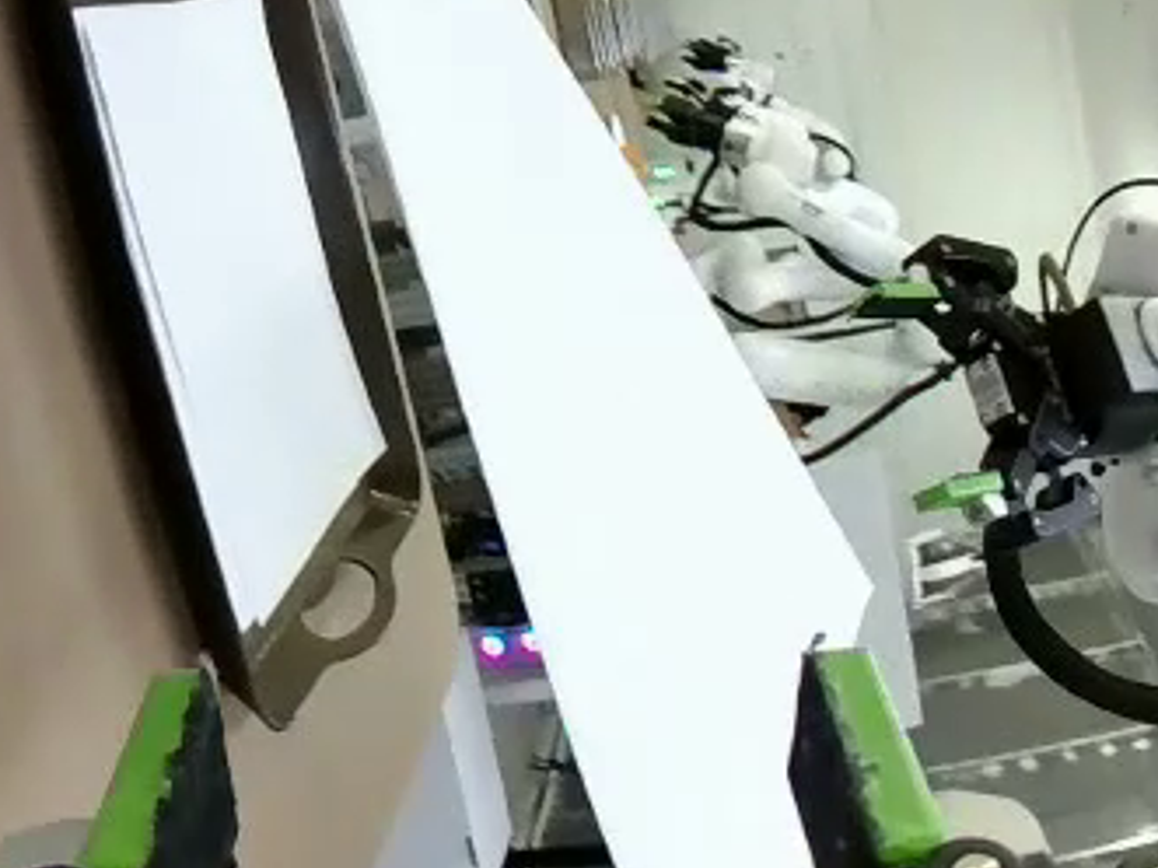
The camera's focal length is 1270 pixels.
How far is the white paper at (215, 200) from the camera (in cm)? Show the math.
Physical size ≈ 29.4 cm
Edge pixels: (161, 5), (312, 548)
Apparent size = √((312 − 161)² + (548 − 5)²) = 564 px
Depth = focal length × physical size ÷ apparent size = 1270 × 29.4 ÷ 564 = 66.2 cm
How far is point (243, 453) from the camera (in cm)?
61.1
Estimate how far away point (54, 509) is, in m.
0.457
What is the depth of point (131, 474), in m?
0.517
